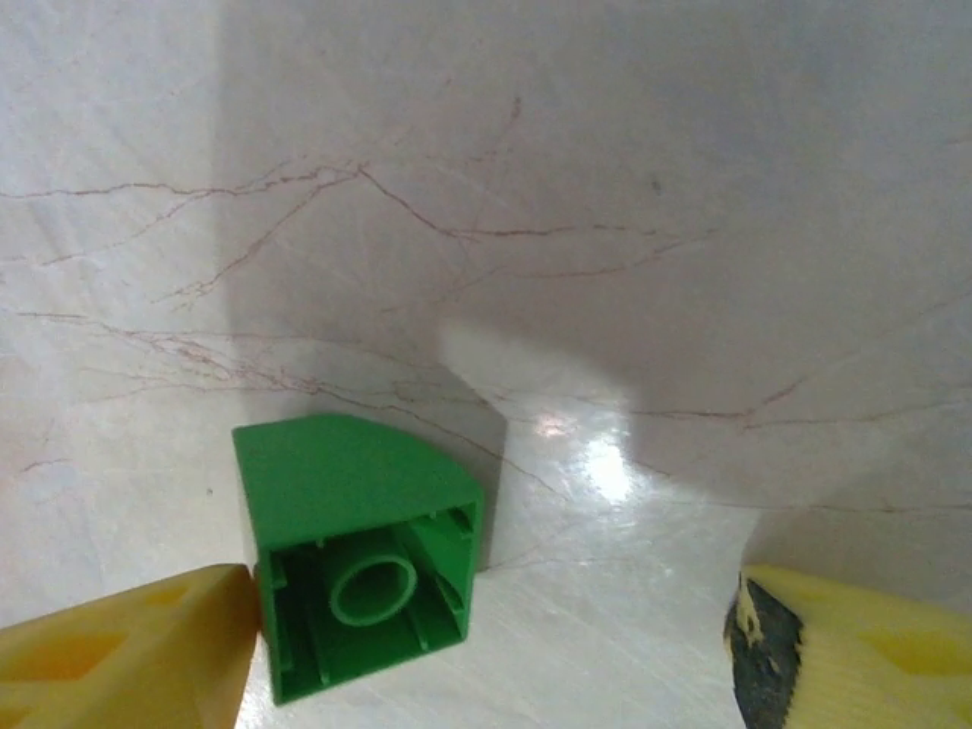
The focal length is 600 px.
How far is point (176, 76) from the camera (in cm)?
8.0
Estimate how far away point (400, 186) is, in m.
0.077
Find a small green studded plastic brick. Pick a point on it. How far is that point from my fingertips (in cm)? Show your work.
Where the fingertips would meet: at (488, 591), depth ≈ 9.3 cm
Small green studded plastic brick: at (366, 517), depth ≈ 7.9 cm
Forward = object depth - fingertip depth = 7.9 - 9.3 = -1.4 cm
Right of the fingertips ≈ -1.6 cm
Down from the fingertips ≈ -1.5 cm
Total distance = √(forward² + right² + down²) = √((-1.4)² + (-1.6)² + (-1.5)²) = 2.6 cm
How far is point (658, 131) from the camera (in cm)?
6.5
